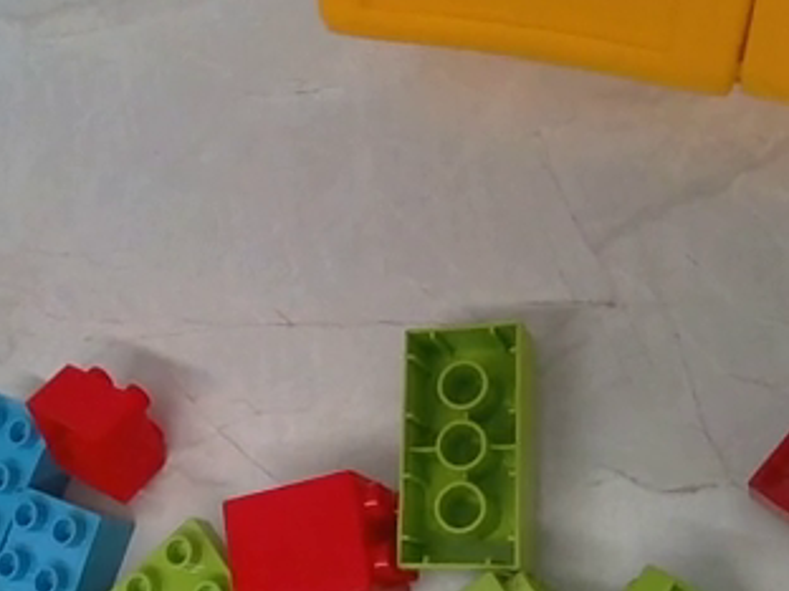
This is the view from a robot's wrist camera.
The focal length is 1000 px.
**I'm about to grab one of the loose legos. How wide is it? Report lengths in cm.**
Approximately 3.3 centimetres

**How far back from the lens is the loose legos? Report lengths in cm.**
Approximately 26.2 centimetres

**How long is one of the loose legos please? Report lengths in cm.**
Approximately 6.4 centimetres

